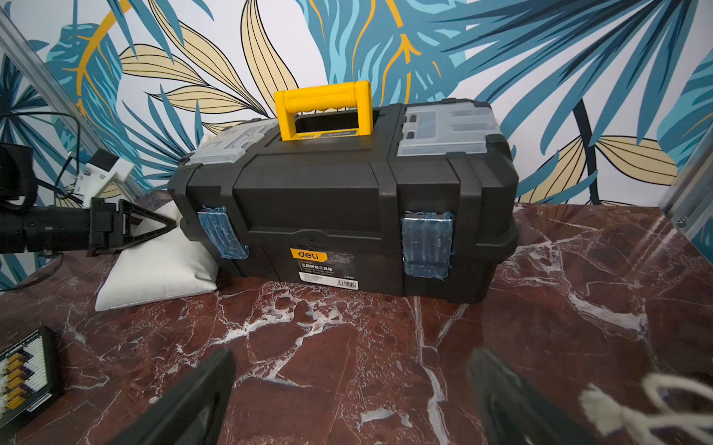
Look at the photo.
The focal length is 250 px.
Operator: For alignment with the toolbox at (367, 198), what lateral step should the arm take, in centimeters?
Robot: 1.5 centimeters right
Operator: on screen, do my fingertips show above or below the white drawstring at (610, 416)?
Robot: above
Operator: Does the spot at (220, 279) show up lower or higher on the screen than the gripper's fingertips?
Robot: higher
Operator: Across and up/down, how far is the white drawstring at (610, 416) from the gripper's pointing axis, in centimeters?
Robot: 22.7 centimeters right, 15.5 centimeters down
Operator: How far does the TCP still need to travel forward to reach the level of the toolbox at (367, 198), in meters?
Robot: roughly 0.166 meters
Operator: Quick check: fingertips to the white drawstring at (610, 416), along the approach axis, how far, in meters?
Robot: roughly 0.064 meters
